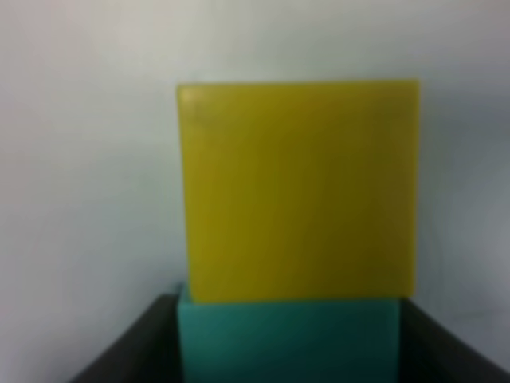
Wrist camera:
Query: How far from the tips of my gripper is the teal-green cube @ column 287, row 339? Roughly is fine. Write numbers in words.
Result: One inch.
Query: To aim at the loose yellow cube @ column 299, row 187, must I shift up or down in what my camera sees?
Result: Up.
